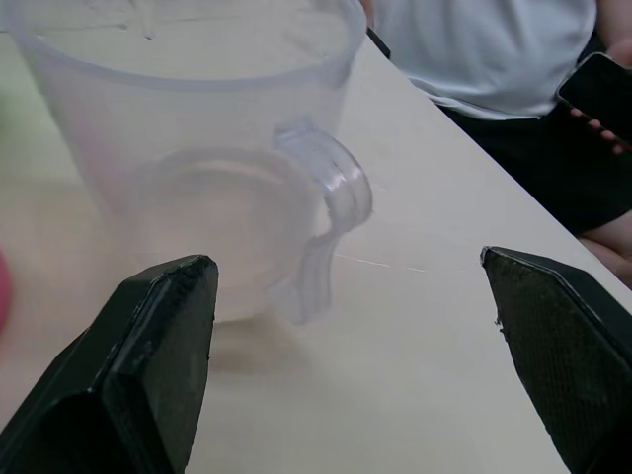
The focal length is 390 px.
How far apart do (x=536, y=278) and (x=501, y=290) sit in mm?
15

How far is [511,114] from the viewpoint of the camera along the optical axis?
2.574 ft

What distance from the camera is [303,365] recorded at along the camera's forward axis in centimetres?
13.8

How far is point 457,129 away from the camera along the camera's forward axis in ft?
0.899

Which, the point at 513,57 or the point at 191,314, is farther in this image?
the point at 513,57

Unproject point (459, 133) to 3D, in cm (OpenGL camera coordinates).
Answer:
(10.1, 7.0, -27.0)

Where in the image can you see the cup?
(197, 147)

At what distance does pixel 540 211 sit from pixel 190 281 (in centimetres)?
21.8

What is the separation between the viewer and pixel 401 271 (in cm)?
16.6

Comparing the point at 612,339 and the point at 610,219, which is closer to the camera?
the point at 612,339

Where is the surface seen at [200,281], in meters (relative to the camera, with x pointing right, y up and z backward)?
(-0.025, -0.011, -0.085)

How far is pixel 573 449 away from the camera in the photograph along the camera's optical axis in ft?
0.217

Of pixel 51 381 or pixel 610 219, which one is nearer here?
pixel 51 381

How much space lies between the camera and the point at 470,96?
745 millimetres

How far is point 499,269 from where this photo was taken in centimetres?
9.4

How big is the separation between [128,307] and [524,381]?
0.079 meters

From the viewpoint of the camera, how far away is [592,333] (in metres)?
0.061

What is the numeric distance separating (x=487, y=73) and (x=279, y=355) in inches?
29.61
